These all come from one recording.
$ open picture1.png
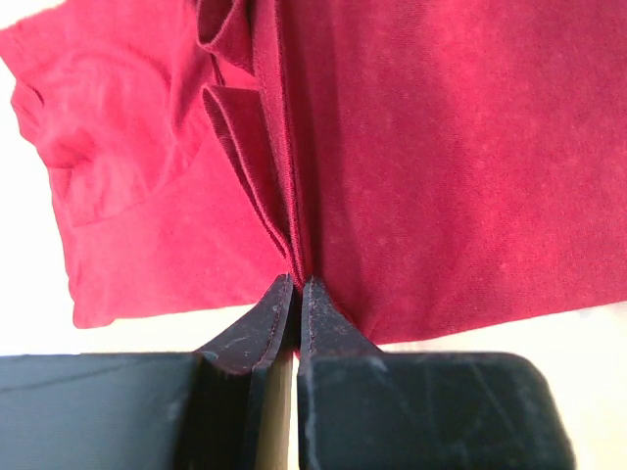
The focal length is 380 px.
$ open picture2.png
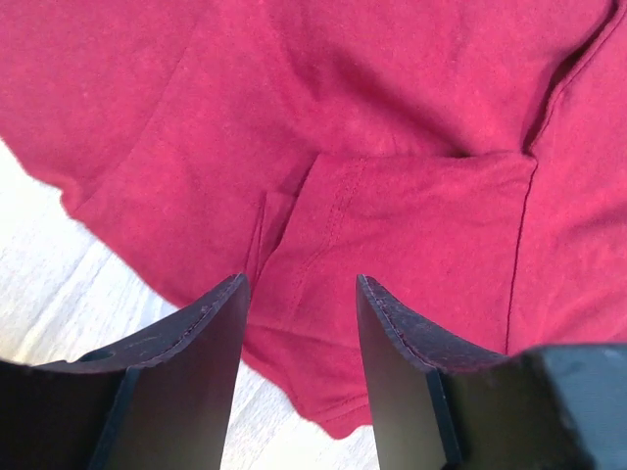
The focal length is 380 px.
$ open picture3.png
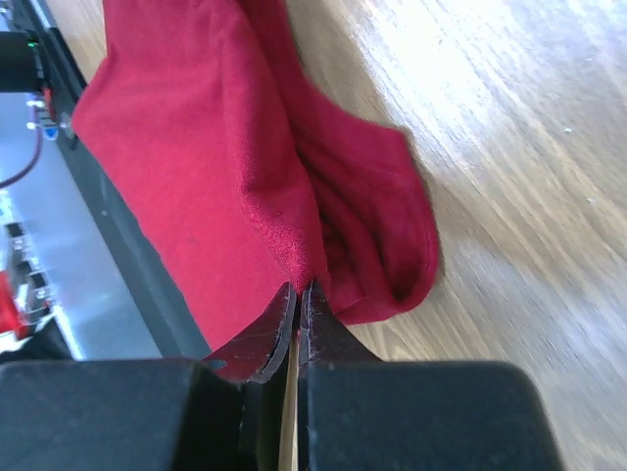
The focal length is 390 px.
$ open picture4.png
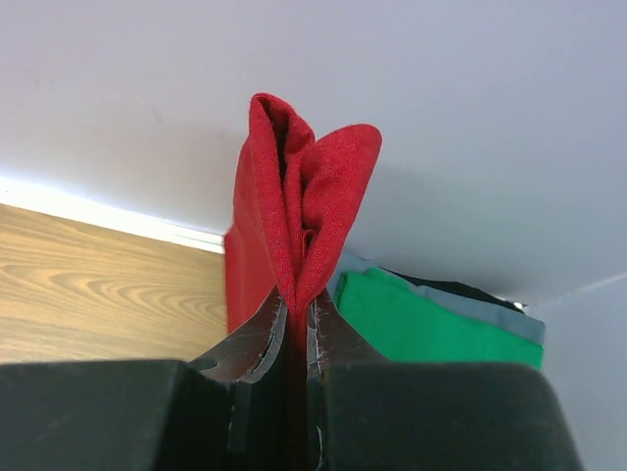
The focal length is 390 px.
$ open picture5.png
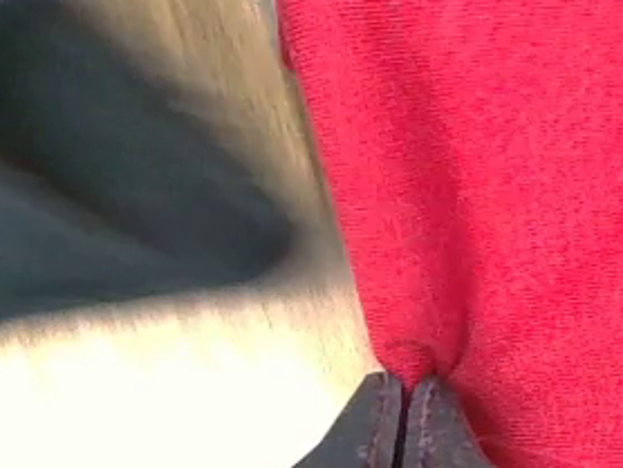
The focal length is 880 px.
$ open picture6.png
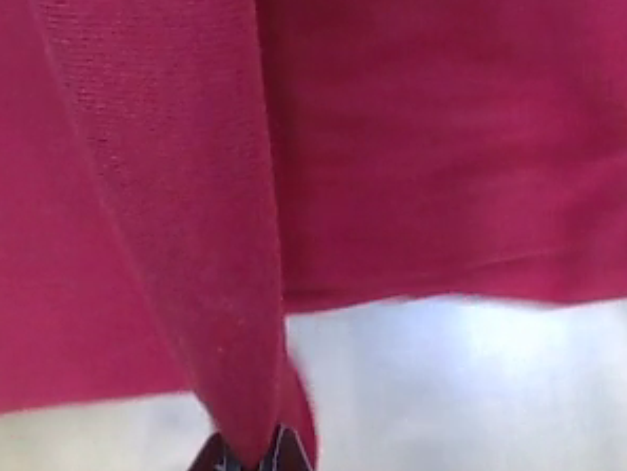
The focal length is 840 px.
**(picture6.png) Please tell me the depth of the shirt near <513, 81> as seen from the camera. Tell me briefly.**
Somewhere near 0.209m.

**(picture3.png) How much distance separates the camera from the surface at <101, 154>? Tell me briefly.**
0.308m, roughly.

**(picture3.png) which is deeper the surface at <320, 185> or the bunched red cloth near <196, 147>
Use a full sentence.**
The bunched red cloth near <196, 147> is the more distant one.

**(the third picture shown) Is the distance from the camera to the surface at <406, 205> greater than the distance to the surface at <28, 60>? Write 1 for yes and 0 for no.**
0

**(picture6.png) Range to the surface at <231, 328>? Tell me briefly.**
Somewhere near 0.134m.

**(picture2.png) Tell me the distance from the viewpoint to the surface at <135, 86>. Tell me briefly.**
0.181m.

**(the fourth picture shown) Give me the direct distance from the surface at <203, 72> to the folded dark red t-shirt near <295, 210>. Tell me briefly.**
~0.142m

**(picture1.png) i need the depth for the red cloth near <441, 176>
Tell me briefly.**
Close to 0.165m.

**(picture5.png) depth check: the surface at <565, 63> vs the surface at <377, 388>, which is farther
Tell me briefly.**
The surface at <565, 63> is the farther one.

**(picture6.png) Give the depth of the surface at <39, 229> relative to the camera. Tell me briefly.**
Its depth is about 0.218m.

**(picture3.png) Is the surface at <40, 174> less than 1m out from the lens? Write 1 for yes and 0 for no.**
1

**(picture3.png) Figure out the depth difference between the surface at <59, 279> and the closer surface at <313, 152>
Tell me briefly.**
It's 0.505m deeper.

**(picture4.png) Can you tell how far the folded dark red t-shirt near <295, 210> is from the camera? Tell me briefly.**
Looks like 0.127m.

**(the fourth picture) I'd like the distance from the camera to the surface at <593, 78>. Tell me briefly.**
That's 0.189m.

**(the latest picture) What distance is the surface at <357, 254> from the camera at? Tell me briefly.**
The depth is 0.225m.

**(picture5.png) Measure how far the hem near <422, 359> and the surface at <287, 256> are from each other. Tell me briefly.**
Straight line: 0.035m.

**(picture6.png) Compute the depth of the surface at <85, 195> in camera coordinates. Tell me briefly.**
About 0.215m from the camera.

